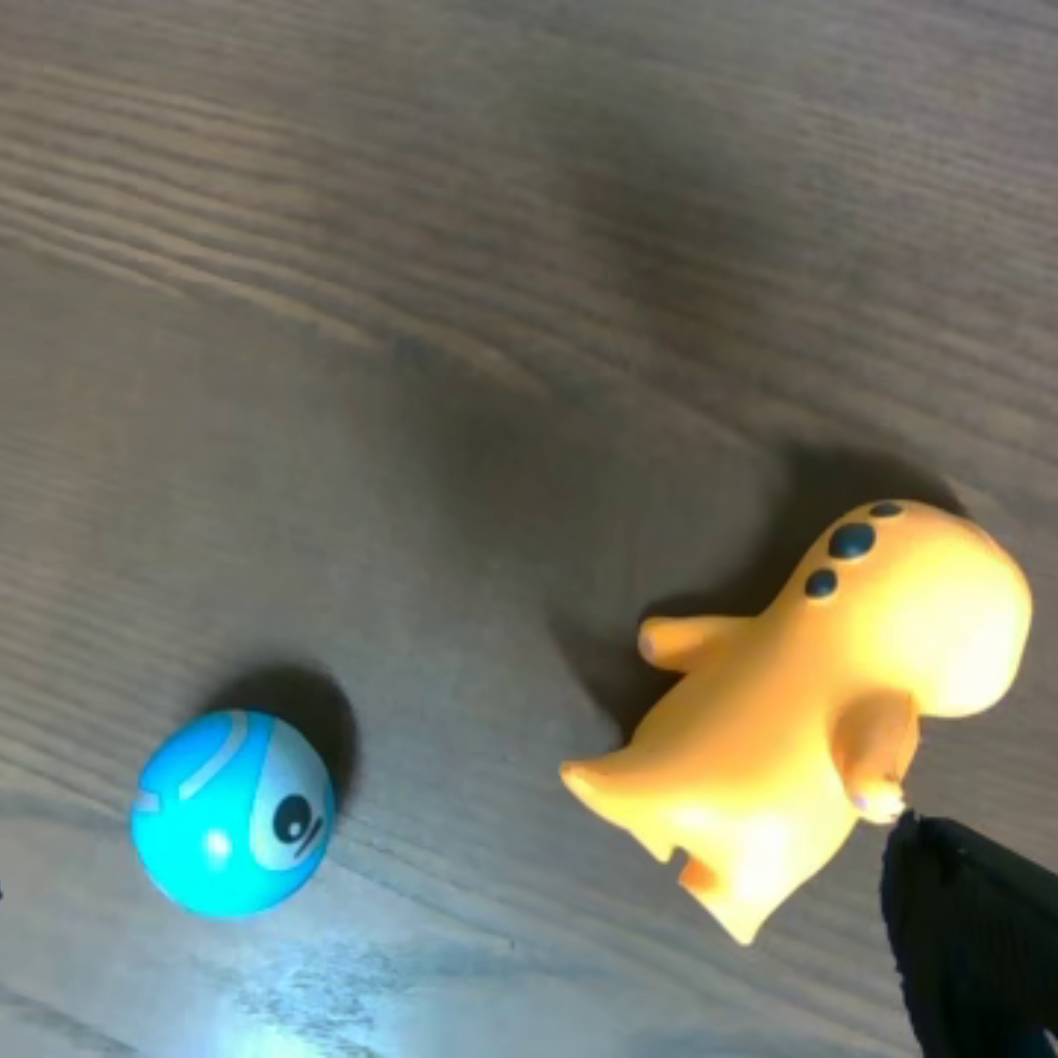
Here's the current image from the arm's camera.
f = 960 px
If someone pokes the left side of the yellow dinosaur toy from the camera's perspective, does it slide farther or closer with respect to the blue ball?
Answer: farther
Should a planner that only sees the left half of the picture be able to grasp the blue ball?
Answer: yes
Suppose the picture is rotated 270 degrees clockwise. Is the yellow dinosaur toy then in the bottom or top half?
Answer: top
